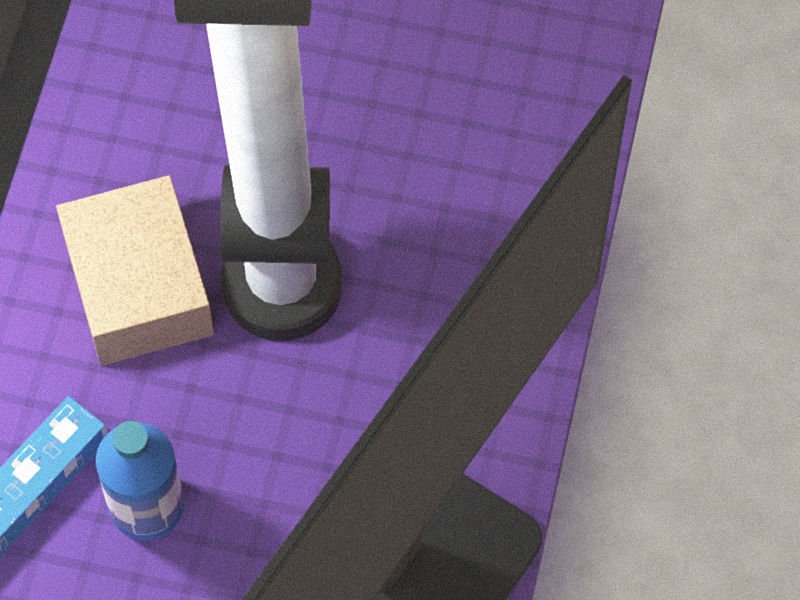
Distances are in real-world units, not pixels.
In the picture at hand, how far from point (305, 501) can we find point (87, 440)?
8.14 inches

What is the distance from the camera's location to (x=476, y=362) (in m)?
2.116

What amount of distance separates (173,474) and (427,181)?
1.391 feet

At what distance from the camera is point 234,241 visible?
2.330 metres

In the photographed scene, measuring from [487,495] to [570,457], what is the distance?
0.926 meters

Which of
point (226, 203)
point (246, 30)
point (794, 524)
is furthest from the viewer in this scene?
point (794, 524)

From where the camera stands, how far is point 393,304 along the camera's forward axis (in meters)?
2.501

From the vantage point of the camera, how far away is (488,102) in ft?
8.506

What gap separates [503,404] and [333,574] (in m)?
0.309

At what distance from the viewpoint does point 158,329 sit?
8.002 feet

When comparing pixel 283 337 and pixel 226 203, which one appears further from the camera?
pixel 283 337

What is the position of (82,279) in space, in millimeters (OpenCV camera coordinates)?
(-293, -19, 2434)

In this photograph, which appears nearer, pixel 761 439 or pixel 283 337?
pixel 283 337

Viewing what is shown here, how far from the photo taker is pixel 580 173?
2.077 m

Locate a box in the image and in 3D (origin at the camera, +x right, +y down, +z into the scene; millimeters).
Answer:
(135,270), at (-245, -27, 2438)

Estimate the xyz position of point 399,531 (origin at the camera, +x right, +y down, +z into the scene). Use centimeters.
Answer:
(0.0, 19.4, 221.0)

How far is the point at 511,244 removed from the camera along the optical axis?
78.76 inches

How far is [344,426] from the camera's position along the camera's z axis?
2449 millimetres
